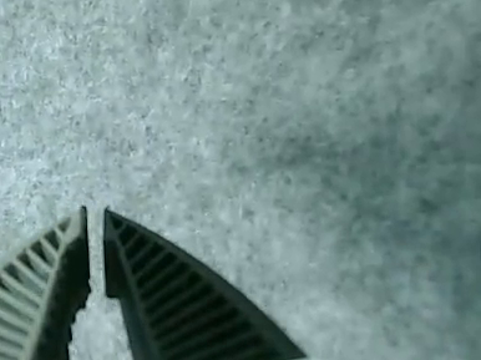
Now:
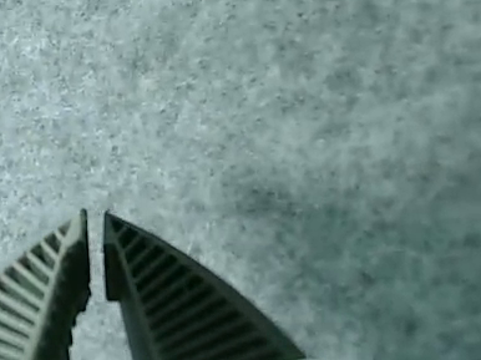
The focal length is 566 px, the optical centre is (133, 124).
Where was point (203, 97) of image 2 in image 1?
[222, 55]
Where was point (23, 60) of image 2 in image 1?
[46, 63]
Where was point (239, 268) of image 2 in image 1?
[294, 222]
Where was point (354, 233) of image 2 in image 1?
[405, 160]
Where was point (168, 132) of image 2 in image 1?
[196, 99]
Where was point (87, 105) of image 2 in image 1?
[114, 91]
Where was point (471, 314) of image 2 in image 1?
out of view
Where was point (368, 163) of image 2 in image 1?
[405, 83]
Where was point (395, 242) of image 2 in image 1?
[450, 160]
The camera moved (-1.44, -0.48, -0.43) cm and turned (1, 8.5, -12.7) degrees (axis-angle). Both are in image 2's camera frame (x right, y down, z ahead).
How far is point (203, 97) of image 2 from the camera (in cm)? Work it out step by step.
Match in image 1: (222, 55)
Lens distortion: small
With the camera's turn undone = (222, 55) rotated by (-1, -8.5, 12.7) degrees = (150, 78)
Disparity in x = 150 − 203 = -53 px
Pixels from centre = 150 − 133 = 17 px
Depth = (focal length × move right − pixels from centre × move ahead) / disparity = (566 × (-1.44) − 17 × (-0.43)) / (-53) = (-815.04 − (-7.31)) / (-53) = -807.73 / (-53) = 15.2 cm
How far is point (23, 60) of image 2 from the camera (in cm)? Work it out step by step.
Match in image 1: (46, 63)
Lens distortion: small
With the camera's turn undone = (46, 63) rotated by (-1, -8.5, 12.7) degrees = (-26, 43)
Disparity in x = -26 − 23 = -49 px
Pixels from centre = -26 − 133 = -159 px
Depth = (focal length × move right − pixels from centre × move ahead) / disparity = (566 × (-1.44) − (-159) × (-0.43)) / (-49) = (-815.04 − 68.37) / (-49) = -883.41 / (-49) = 18.0 cm
